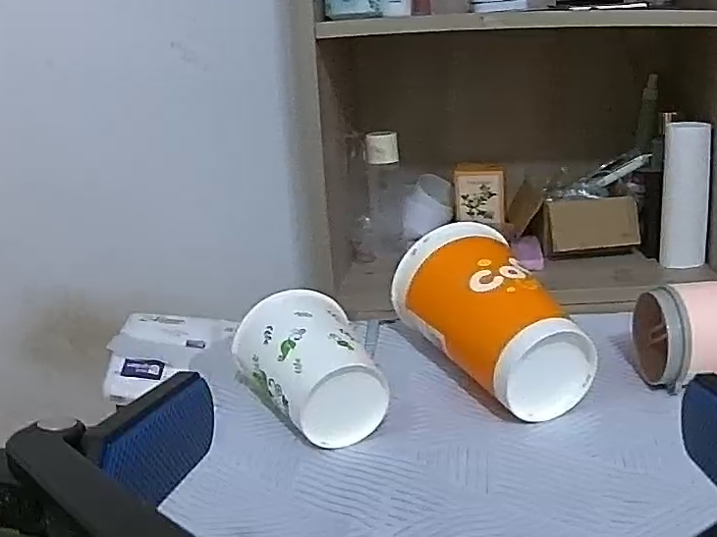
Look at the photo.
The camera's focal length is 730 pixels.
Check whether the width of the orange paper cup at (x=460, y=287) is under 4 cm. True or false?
False.

